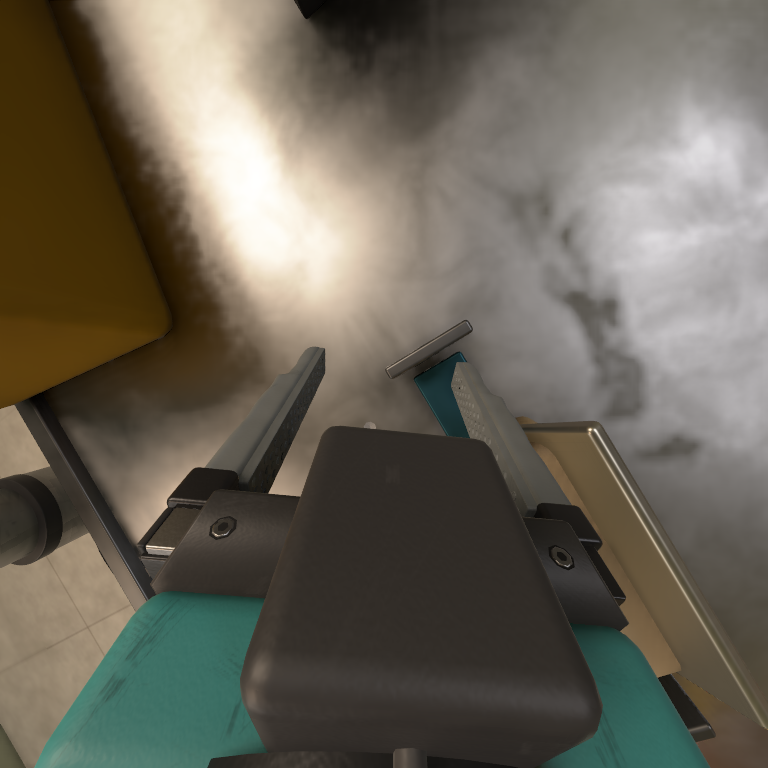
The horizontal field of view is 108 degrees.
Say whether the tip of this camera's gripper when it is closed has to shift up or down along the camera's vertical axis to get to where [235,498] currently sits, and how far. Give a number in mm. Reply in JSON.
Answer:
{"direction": "down", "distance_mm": 35}

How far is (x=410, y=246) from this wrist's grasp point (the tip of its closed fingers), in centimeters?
8.9

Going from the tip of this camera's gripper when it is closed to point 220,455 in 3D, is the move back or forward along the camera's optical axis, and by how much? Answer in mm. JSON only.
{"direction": "back", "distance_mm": 86}

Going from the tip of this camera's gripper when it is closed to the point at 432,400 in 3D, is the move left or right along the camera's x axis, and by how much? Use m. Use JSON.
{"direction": "right", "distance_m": 0.028}

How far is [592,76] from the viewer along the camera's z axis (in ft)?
0.540

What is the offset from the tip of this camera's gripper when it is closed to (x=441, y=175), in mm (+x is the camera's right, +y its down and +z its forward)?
(35, -128, 15)

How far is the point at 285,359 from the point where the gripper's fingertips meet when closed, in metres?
0.092

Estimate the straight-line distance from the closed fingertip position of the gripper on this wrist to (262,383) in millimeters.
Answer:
112

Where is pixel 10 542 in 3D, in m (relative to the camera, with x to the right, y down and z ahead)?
(-0.446, 0.189, 0.330)

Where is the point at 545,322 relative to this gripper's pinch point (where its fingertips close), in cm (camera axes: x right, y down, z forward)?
(10.2, -3.0, 1.3)

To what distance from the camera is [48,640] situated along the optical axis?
1569 mm

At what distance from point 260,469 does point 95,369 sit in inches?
10.70

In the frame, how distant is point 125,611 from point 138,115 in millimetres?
2210

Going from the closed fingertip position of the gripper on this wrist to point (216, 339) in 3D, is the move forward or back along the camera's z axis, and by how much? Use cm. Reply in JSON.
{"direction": "forward", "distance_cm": 5.3}

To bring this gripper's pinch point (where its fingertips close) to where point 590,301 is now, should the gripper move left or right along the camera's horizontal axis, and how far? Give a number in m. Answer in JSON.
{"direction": "right", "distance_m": 0.128}

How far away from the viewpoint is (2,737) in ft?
5.538

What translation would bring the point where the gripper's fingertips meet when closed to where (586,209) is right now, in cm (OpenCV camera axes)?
(12.2, -9.8, 0.3)

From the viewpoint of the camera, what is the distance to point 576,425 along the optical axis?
0.379ft

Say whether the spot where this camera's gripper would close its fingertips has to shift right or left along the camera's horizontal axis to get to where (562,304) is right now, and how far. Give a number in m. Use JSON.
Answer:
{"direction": "right", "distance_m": 0.112}

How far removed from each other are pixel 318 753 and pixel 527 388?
0.193 m
